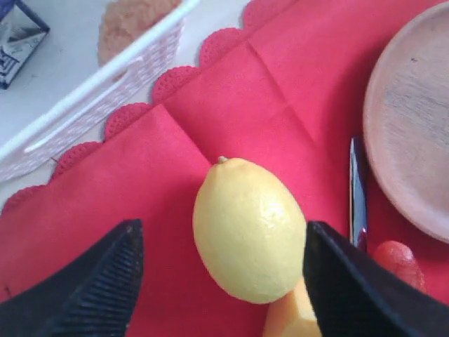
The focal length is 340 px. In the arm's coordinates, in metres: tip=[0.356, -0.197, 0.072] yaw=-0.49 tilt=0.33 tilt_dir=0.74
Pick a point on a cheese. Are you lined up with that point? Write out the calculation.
Cheese: at (290, 316)
Spot straight below the gripper: (217, 218)
Error right in the picture ≈ 0.038 m
Error up in the picture ≈ -0.051 m
Picture right, in the arm's axes = (cos(yaw), sin(yaw)) = (cos(-0.49), sin(-0.49)) = (0.882, -0.471)
Picture up, in the arm's axes = (-sin(yaw), cos(yaw)) = (0.471, 0.882)
Move = error right × picture right + error up × picture up = 0.038 × (0.882, -0.471) + (-0.051) × (0.471, 0.882) = (0.009, -0.063) m
New position = tip + move = (0.356, -0.197) + (0.009, -0.063) = (0.365, -0.260) m
Length of the move = √(0.009² + (-0.063)²) = 0.064 m
Lined up (within 0.02 m)? 0.064 ≥ 0.02, so no
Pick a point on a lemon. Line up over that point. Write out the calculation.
Lemon: at (250, 221)
Spot straight below the gripper: (217, 218)
Error right in the picture ≈ 0.014 m
Error up in the picture ≈ -0.001 m
Picture right, in the arm's axes = (cos(yaw), sin(yaw)) = (cos(-0.49), sin(-0.49)) = (0.882, -0.471)
Picture up, in the arm's axes = (-sin(yaw), cos(yaw)) = (0.471, 0.882)
Move = error right × picture right + error up × picture up = 0.014 × (0.882, -0.471) + (-0.001) × (0.471, 0.882) = (0.012, -0.007) m
New position = tip + move = (0.356, -0.197) + (0.012, -0.007) = (0.368, -0.204) m
Length of the move = √(0.012² + (-0.007)²) = 0.014 m
Lined up already (within 0.02 m)? 0.014 < 0.02, so yes
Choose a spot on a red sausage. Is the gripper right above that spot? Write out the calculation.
Red sausage: at (393, 255)
Spot straight below the gripper: (217, 218)
Error right in the picture ≈ 0.098 m
Error up in the picture ≈ -0.027 m
Picture right, in the arm's axes = (cos(yaw), sin(yaw)) = (cos(-0.49), sin(-0.49)) = (0.882, -0.471)
Picture up, in the arm's axes = (-sin(yaw), cos(yaw)) = (0.471, 0.882)
Move = error right × picture right + error up × picture up = 0.098 × (0.882, -0.471) + (-0.027) × (0.471, 0.882) = (0.074, -0.070) m
New position = tip + move = (0.356, -0.197) + (0.074, -0.070) = (0.430, -0.267) m
Length of the move = √(0.074² + (-0.070)²) = 0.102 m
Lined up (within 0.02 m)? 0.102 ≥ 0.02, so no
